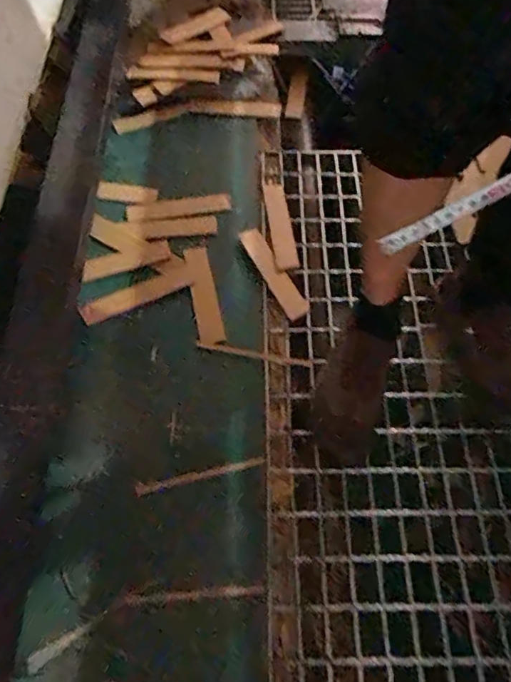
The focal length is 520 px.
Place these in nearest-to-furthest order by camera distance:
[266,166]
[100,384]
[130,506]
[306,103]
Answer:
1. [130,506]
2. [100,384]
3. [266,166]
4. [306,103]

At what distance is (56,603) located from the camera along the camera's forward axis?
0.636 m

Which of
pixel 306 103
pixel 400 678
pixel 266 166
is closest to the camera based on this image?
pixel 400 678

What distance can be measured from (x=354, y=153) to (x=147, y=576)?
81.3 cm

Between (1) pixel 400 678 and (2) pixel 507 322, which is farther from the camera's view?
(2) pixel 507 322

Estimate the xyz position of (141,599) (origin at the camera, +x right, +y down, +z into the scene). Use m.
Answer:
(-0.144, 0.327, 0.661)

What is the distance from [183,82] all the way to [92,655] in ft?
3.376

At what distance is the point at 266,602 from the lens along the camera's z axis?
2.183 feet

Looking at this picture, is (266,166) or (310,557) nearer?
(310,557)

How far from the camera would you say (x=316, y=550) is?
2.251 ft

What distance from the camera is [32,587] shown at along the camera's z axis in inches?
25.01

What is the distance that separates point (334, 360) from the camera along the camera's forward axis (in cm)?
80.2

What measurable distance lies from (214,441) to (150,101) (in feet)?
2.366

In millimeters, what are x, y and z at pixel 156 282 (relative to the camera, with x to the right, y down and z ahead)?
(-167, -99, 881)

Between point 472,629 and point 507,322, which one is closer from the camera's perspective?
point 472,629

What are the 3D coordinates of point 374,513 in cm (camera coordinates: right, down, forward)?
(16.0, 23.2, 70.4)

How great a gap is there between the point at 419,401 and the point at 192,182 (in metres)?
0.574

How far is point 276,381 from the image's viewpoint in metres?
0.793

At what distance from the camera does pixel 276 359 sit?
811mm

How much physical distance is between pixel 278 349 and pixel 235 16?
0.831m

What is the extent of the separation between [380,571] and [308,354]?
31.6 cm

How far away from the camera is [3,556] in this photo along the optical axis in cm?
65.3

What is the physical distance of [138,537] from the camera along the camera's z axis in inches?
27.16
